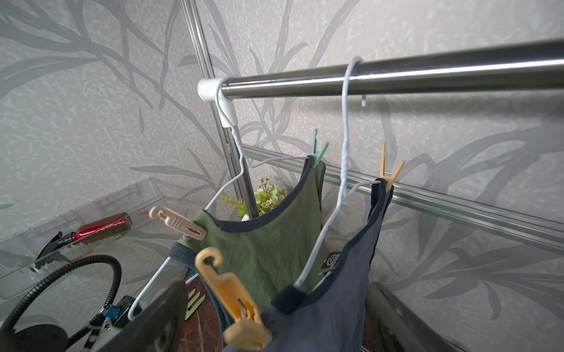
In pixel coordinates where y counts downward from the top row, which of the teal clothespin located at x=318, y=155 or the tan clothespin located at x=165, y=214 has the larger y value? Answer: the tan clothespin
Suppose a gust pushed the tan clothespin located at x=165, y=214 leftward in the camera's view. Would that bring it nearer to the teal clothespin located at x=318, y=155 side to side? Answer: no
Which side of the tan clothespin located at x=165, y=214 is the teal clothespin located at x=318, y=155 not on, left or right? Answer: left
